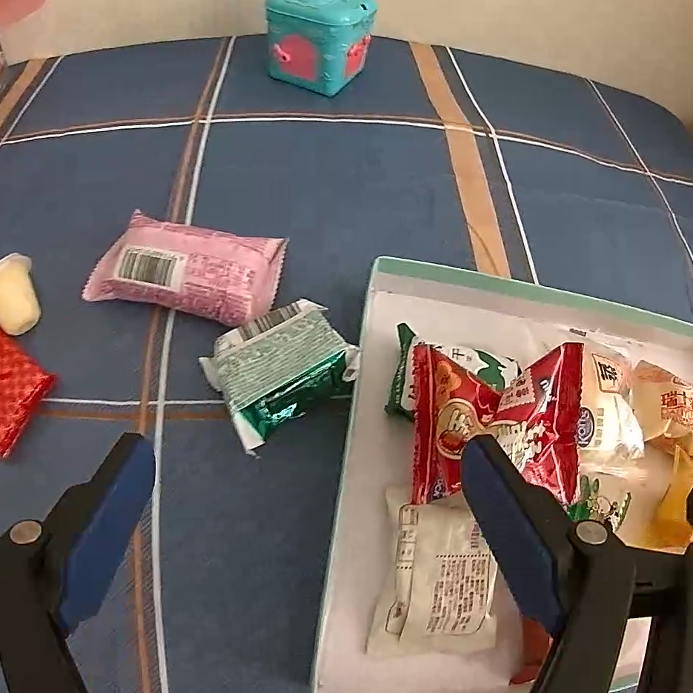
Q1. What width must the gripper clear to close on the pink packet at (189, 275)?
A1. 0.048 m

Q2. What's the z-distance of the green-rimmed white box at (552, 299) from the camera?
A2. 0.249 m

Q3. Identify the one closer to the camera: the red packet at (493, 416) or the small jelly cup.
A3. The red packet

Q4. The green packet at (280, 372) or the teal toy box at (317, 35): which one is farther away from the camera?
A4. The teal toy box

